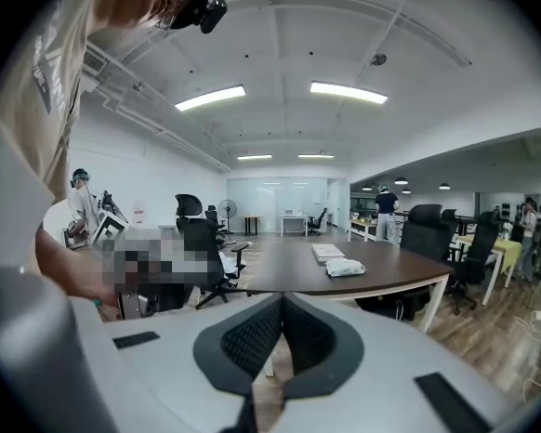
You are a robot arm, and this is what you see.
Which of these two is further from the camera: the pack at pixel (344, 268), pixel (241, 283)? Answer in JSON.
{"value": "pixel (241, 283)"}

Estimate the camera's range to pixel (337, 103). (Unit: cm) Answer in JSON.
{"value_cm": 274.3}

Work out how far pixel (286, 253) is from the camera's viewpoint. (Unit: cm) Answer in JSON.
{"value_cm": 99.7}

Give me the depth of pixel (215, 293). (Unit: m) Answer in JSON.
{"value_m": 1.441}

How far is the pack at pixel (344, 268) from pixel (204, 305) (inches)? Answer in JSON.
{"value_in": 62.5}

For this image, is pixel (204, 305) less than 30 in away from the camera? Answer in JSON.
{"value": false}

